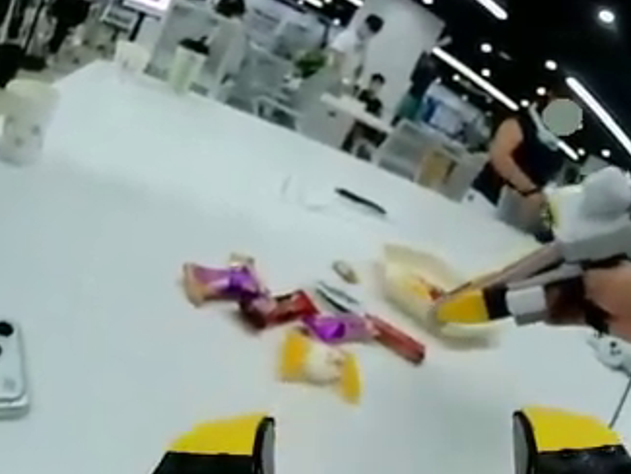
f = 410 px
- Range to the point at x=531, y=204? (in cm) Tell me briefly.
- Measured from the camera, the point at x=531, y=204 is 163.4 cm away.
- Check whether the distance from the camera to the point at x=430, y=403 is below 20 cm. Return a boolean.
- false
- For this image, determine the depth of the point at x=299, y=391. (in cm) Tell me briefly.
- The point at x=299, y=391 is at a depth of 31.3 cm.
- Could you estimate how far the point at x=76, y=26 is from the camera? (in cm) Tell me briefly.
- Relative to the camera, the point at x=76, y=26 sits at a depth of 315.0 cm.
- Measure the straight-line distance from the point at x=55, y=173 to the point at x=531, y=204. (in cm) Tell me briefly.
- The point at x=531, y=204 lies at a distance from the point at x=55, y=173 of about 175.2 cm.
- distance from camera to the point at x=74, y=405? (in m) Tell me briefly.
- The distance between the lens and the point at x=74, y=405 is 0.206 m.
